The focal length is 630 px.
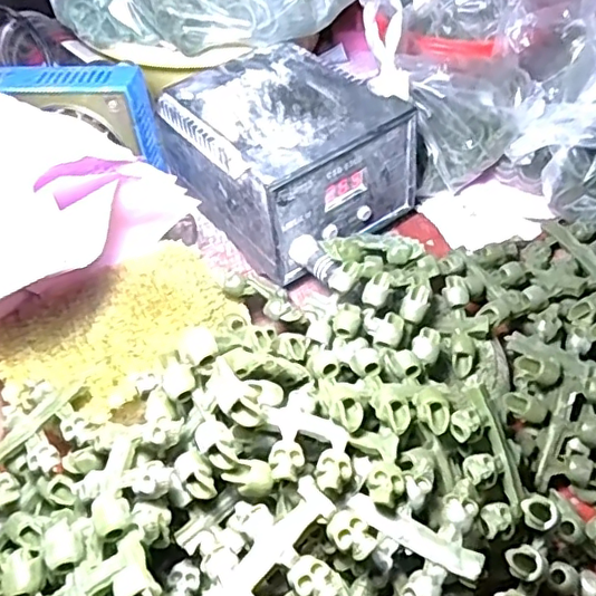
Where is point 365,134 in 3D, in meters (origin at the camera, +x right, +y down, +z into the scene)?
(0.039, -0.095, 0.365)

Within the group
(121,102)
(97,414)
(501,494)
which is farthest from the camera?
(121,102)

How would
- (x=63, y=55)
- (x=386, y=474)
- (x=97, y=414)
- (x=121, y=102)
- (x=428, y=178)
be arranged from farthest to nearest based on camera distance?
(x=63, y=55) → (x=428, y=178) → (x=121, y=102) → (x=97, y=414) → (x=386, y=474)

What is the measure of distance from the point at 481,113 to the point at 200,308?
0.229 meters

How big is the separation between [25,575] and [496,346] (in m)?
0.251

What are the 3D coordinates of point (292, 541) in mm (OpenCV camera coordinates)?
(-2, 88, 226)

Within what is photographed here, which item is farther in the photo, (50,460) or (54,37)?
(54,37)

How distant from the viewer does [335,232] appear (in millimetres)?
399

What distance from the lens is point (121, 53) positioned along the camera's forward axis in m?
0.471

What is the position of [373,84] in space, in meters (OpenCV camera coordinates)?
(0.049, -0.138, 0.404)

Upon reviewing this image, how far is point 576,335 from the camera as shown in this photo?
0.352 metres

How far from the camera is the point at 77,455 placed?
0.300 meters

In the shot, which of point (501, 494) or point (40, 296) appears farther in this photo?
point (40, 296)

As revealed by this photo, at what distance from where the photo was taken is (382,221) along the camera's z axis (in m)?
0.429

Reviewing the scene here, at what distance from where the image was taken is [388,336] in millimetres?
308

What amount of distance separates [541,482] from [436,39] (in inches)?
12.54

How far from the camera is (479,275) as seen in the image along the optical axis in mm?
377

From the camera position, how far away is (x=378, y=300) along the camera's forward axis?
1.061ft

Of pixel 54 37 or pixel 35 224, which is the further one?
pixel 54 37

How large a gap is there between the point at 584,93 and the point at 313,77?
17.8cm

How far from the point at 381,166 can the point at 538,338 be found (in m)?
0.140

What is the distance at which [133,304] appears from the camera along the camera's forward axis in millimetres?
360

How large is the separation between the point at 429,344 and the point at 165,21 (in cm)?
29.0
